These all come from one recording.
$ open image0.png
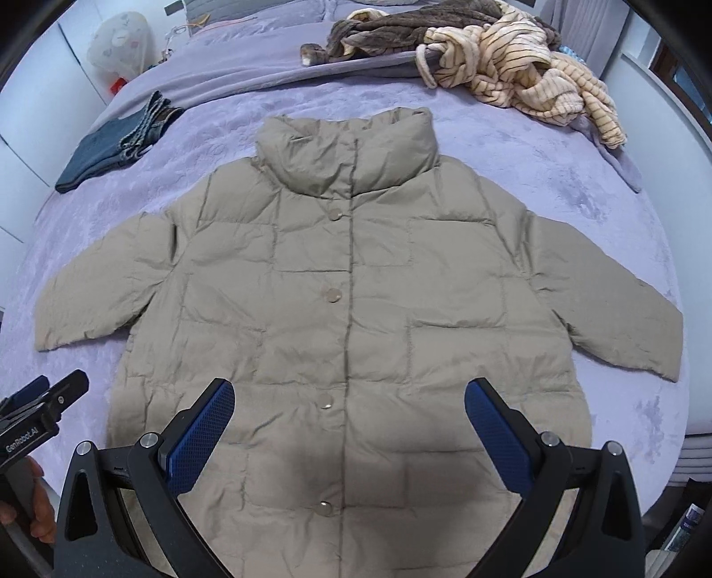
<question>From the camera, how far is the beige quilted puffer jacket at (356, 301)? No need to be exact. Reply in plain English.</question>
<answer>The range from the camera to the beige quilted puffer jacket at (356, 301) is 11 in.</answer>
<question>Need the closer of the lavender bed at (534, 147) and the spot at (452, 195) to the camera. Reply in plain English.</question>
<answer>The lavender bed at (534, 147) and the spot at (452, 195) differ in depth, and the closer of them is the spot at (452, 195).</answer>
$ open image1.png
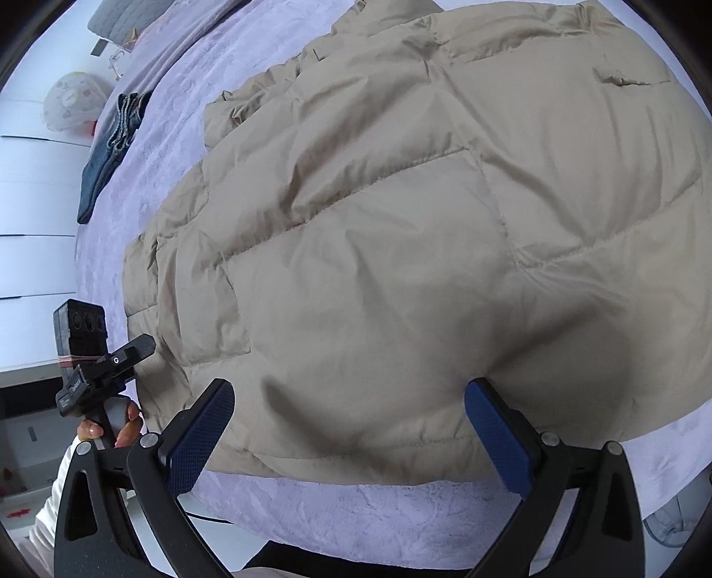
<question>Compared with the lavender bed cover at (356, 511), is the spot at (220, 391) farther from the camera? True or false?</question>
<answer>False</answer>
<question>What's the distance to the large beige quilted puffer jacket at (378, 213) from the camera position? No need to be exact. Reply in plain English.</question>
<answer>Relative to the camera, the large beige quilted puffer jacket at (378, 213) sits at a depth of 4 in.</answer>
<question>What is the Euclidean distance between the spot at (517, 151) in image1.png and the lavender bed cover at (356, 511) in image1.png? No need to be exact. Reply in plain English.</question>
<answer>The lavender bed cover at (356, 511) in image1.png lies at a distance from the spot at (517, 151) in image1.png of about 9 in.</answer>
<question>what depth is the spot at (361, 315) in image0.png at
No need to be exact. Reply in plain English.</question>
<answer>In camera coordinates, the spot at (361, 315) in image0.png has a depth of 10 in.</answer>
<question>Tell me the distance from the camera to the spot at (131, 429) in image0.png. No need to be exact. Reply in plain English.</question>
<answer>In camera coordinates, the spot at (131, 429) in image0.png has a depth of 8 in.</answer>
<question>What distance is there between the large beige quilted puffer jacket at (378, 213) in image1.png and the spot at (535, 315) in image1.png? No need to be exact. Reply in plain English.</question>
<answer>Measured in 3D, the distance from the large beige quilted puffer jacket at (378, 213) in image1.png to the spot at (535, 315) in image1.png is 3 in.</answer>
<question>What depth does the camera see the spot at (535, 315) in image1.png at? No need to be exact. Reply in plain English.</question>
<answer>The spot at (535, 315) in image1.png appears at a camera distance of 3 in.</answer>
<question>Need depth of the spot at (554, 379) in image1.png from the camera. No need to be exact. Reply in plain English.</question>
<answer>The spot at (554, 379) in image1.png sits 3 in from the camera.</answer>
